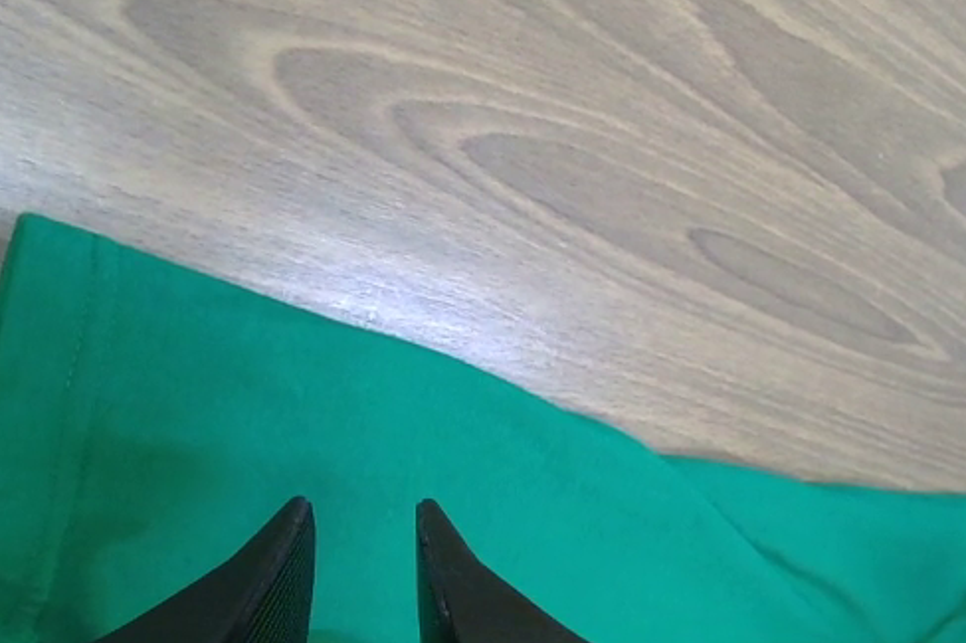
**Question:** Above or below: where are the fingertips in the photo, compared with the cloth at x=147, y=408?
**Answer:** Below.

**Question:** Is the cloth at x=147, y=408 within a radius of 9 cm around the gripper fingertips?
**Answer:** Yes.

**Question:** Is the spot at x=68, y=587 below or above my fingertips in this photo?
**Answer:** Below.

